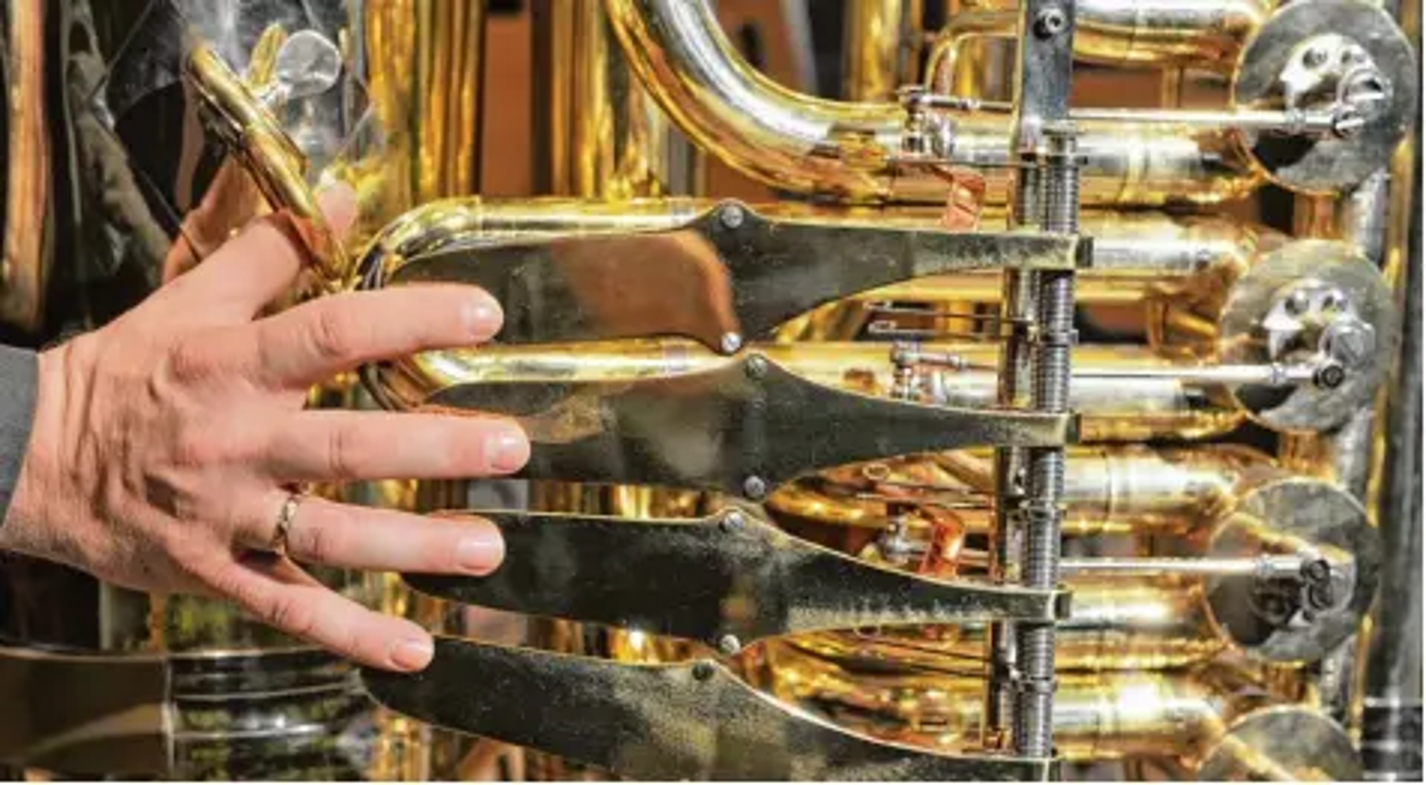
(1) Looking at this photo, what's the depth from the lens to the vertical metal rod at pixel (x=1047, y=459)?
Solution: From the look of it, the vertical metal rod at pixel (x=1047, y=459) is 36.5 in from the camera.
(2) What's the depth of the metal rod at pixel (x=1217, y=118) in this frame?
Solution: The distance from the camera to the metal rod at pixel (x=1217, y=118) comes out to 38.6 in.
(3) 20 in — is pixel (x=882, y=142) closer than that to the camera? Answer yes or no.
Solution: no
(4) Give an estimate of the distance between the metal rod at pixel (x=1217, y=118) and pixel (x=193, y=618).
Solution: Between the metal rod at pixel (x=1217, y=118) and pixel (x=193, y=618), the distance is 15.4 in.
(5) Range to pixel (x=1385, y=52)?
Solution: Measured from the camera, pixel (x=1385, y=52) is 39.3 in away.
